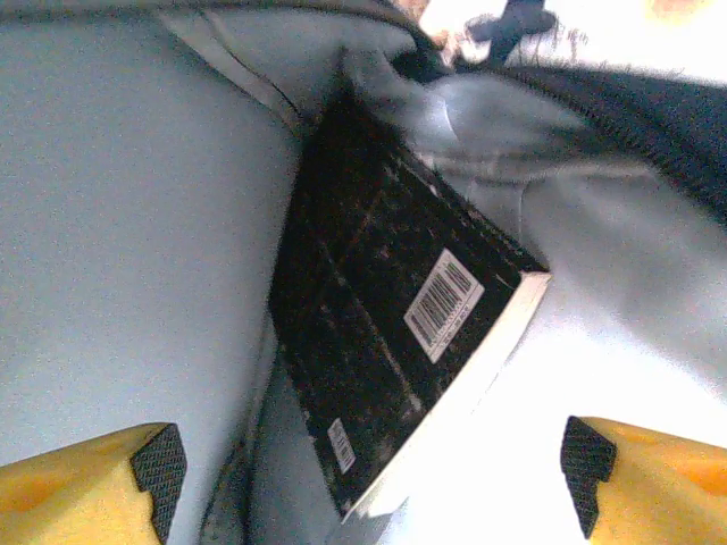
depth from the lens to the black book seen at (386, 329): 20cm
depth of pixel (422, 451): 18cm
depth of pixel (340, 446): 21cm
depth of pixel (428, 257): 19cm
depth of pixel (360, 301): 22cm
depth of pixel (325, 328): 24cm
